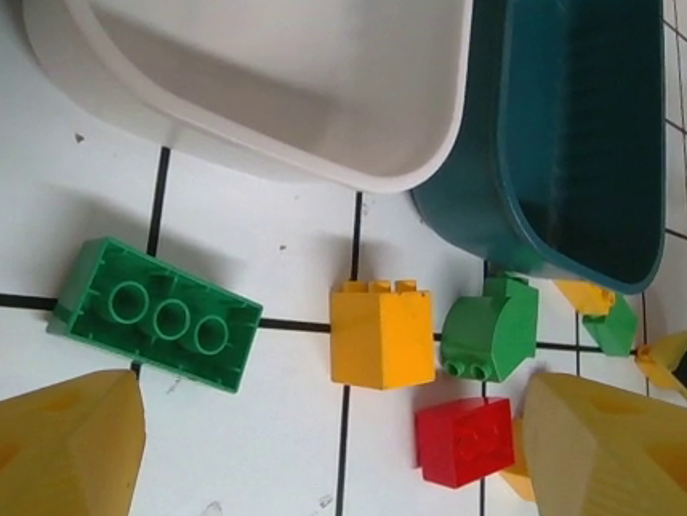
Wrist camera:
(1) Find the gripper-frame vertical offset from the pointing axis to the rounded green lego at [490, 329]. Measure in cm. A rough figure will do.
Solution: Down by 13 centimetres
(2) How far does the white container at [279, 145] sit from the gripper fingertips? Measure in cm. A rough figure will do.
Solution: 11 centimetres
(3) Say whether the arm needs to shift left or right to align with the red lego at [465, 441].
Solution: Right
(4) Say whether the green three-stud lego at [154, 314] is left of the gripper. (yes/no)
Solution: Yes
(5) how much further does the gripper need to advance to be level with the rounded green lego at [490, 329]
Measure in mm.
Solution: 172 millimetres
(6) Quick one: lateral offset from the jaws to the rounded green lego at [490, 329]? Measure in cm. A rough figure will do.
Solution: Right by 8 centimetres
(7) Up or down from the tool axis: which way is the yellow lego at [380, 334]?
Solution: Down
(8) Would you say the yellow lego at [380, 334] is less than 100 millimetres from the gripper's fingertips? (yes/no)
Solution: No
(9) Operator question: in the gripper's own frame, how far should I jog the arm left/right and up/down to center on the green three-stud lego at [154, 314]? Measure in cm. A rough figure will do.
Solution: Left by 6 centimetres; down by 6 centimetres
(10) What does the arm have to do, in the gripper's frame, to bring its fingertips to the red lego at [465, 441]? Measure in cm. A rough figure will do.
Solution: Right by 6 centimetres; down by 17 centimetres; forward by 14 centimetres
